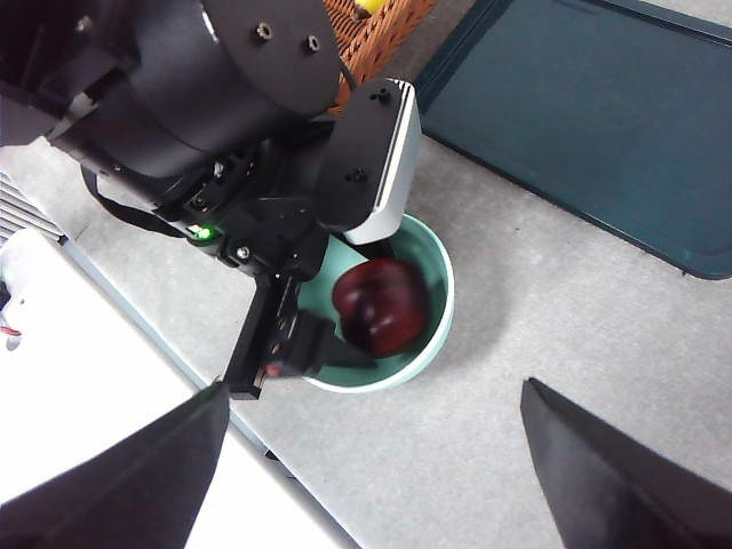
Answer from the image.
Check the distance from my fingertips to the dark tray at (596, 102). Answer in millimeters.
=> 325 mm
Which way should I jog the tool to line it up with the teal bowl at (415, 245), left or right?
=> Right
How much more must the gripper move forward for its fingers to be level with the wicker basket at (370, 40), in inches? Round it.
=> 12 in
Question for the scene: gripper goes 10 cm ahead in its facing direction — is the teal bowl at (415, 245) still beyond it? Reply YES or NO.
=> YES
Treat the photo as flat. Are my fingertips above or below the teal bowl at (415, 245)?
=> Below
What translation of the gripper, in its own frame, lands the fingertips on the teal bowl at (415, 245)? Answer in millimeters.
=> 26 mm to the right, 31 mm down and 210 mm forward
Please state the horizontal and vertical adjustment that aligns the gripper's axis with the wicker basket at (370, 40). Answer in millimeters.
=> 4 mm to the left and 94 mm up
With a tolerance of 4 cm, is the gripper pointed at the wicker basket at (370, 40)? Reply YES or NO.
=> NO
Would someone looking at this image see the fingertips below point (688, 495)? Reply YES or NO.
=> NO
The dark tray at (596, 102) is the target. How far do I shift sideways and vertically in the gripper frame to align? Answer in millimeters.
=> 156 mm to the right and 52 mm up
